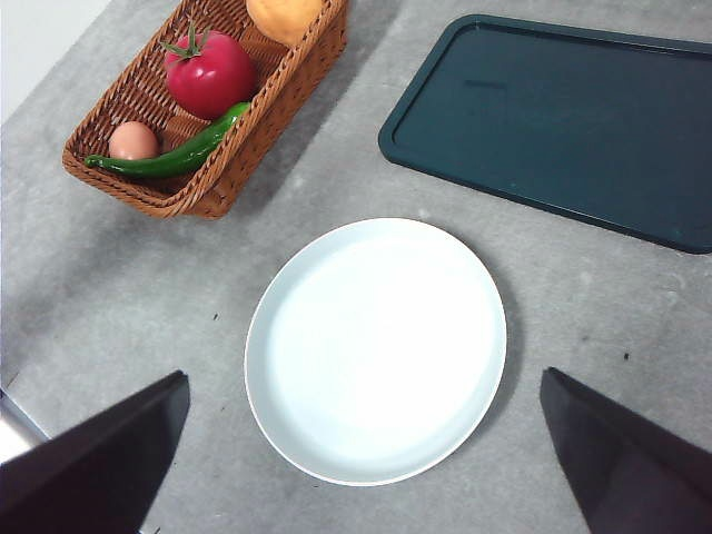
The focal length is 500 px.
Would the red tomato remain out ahead of the end effector after it moves 0.8 m forward?
1) No 2) Yes
1

How far is the wicker basket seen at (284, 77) from the fingertips, broken down into sideways, up-down and forward-back?
1) left: 0.068 m, down: 0.067 m, forward: 0.351 m 2) left: 0.068 m, up: 0.067 m, forward: 0.351 m 3) right: 0.068 m, down: 0.067 m, forward: 0.351 m 4) right: 0.068 m, up: 0.067 m, forward: 0.351 m
2

Relative distance to fingertips: is the brown egg or the plate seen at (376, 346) closer?
1) the brown egg 2) the plate
2

Would the dark green tray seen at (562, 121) remain out ahead of the end effector after it moves 0.2 m forward?
1) No 2) Yes
2

Up-down offset from the TCP line to the red tomato, per the wrist camera?
1) down: 0.070 m 2) up: 0.070 m
2

As viewed from the wrist camera, by how much is the dark green tray above or below the gripper's line?
1) down: 0.036 m 2) up: 0.036 m
2

distance from fingertips to the green chili pepper?
1) 0.403 m 2) 0.712 m
1

What direction, left or right, puts the gripper in line with the red tomato?
1) right 2) left
2

